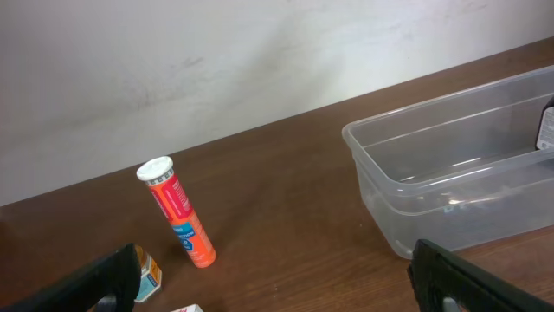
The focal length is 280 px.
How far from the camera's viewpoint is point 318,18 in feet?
1.820

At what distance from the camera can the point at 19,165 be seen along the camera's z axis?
59.1 cm

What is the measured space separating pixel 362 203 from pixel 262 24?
0.392m

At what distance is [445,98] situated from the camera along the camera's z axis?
313 mm

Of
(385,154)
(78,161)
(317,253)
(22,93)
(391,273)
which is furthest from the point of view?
(78,161)

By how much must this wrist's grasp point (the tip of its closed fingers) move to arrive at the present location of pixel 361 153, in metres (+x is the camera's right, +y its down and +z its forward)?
(0.081, -0.037, 0.174)

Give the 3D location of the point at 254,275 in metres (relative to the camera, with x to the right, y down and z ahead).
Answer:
(-0.025, 0.126, 0.298)

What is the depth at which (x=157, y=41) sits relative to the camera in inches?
20.69

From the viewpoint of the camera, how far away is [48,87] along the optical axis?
1.746 ft

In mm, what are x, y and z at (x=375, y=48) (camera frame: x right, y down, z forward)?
(209, -232, 600)

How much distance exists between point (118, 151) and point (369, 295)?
1.902 ft

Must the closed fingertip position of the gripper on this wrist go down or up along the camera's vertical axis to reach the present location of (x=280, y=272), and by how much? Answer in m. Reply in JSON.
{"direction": "down", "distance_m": 0.087}

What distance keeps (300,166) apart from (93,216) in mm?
370

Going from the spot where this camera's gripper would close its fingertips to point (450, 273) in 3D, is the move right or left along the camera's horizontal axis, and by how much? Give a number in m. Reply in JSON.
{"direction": "right", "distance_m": 0.047}

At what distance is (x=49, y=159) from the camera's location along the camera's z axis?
59.5cm

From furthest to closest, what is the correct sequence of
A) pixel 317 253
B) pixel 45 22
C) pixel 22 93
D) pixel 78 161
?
pixel 78 161
pixel 22 93
pixel 45 22
pixel 317 253

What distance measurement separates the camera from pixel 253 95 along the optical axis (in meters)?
0.605

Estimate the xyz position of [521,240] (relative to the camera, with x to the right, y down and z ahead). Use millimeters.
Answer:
(224, 77, 256)

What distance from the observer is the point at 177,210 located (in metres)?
0.278

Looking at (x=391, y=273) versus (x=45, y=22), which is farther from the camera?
(x=45, y=22)

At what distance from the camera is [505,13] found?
0.611m

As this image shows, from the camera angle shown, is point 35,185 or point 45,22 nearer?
point 45,22

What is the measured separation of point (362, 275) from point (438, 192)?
0.358ft

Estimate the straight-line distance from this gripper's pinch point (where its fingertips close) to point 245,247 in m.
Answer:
0.253

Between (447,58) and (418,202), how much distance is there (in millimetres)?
567

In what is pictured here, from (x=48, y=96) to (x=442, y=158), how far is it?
68.8cm

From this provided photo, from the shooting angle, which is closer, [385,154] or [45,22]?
[385,154]
